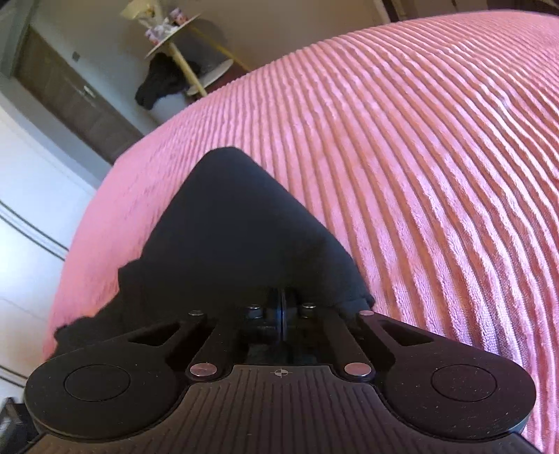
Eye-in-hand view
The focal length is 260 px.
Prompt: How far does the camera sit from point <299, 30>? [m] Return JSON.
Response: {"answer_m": 1.319}

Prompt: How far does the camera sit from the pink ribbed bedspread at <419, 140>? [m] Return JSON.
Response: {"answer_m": 0.168}

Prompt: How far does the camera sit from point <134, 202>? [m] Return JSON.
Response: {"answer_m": 0.404}

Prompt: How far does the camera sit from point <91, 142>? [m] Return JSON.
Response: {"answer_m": 2.302}

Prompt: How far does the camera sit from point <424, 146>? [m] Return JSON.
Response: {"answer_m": 0.163}

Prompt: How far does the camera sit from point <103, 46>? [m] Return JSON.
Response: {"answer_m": 1.401}

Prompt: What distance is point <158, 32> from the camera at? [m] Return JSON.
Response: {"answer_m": 1.083}

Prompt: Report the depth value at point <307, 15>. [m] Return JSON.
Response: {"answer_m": 1.216}

